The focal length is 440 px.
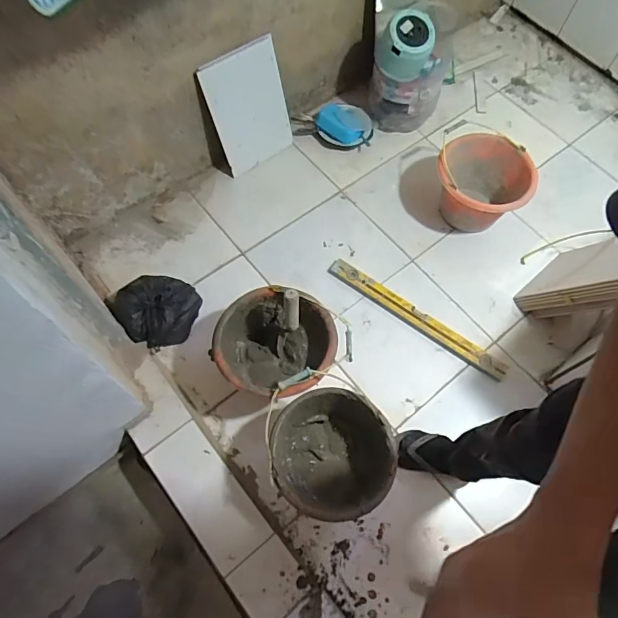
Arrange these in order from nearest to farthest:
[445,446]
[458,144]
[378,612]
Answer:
1. [378,612]
2. [445,446]
3. [458,144]

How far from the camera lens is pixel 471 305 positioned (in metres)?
1.35

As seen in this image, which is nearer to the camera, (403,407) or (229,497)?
(229,497)

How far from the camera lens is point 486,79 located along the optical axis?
1837mm

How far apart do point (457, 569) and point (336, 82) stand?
174.4 cm

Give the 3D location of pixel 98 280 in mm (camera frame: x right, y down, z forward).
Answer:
(-622, -84, 1345)

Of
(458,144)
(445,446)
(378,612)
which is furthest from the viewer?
(458,144)

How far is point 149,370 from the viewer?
122.6 centimetres

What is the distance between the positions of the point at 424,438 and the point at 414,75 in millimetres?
1144

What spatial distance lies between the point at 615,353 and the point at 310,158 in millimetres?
1410

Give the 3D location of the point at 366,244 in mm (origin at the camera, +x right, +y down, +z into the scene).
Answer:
(189, -210, 1446)

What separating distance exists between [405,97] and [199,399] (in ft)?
3.91

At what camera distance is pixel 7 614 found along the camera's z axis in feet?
3.49

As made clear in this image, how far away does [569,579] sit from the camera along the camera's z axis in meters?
0.23

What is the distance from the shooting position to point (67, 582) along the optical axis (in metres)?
1.11

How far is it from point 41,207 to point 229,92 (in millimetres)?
627

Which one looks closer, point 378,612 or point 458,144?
point 378,612

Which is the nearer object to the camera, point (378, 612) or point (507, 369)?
point (378, 612)

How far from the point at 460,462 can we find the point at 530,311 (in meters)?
0.57

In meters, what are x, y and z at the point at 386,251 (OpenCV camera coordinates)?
(0.254, -0.186, 1.435)

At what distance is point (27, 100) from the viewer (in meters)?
1.05

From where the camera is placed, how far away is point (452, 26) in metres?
1.77

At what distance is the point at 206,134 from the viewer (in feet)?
4.70
